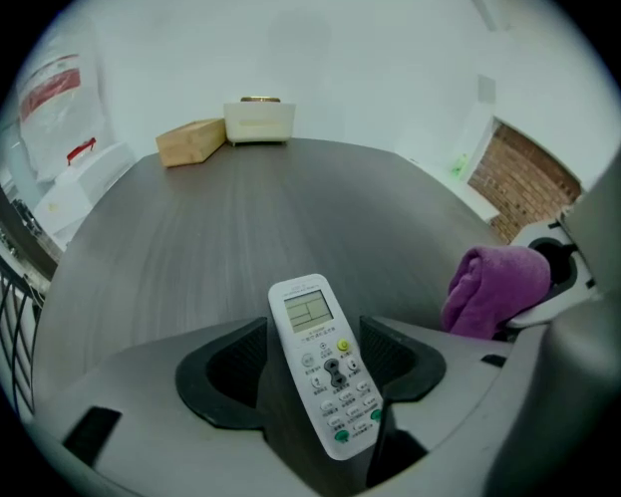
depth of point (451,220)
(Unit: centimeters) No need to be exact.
~29 cm
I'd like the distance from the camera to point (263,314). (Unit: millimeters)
~116 mm
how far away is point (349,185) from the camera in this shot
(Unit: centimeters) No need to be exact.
~29 cm
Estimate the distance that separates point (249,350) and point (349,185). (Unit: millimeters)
~309 mm
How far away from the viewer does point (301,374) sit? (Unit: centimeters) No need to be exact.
~7 cm
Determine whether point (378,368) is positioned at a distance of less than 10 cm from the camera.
Yes
